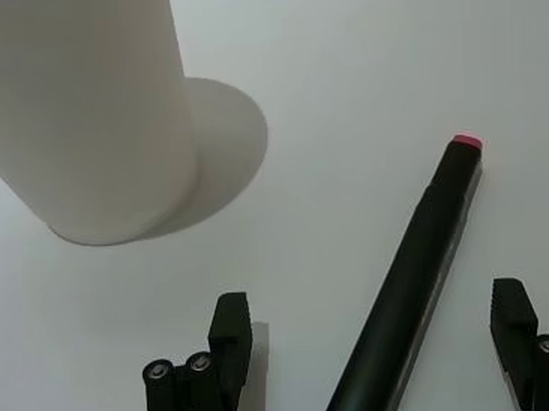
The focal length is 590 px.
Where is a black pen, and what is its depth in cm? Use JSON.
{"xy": [369, 389], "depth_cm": 16.3}
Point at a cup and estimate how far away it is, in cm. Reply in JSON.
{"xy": [26, 17], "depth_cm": 14.4}
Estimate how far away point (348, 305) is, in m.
0.196
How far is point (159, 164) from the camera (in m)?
0.207
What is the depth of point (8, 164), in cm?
18.7
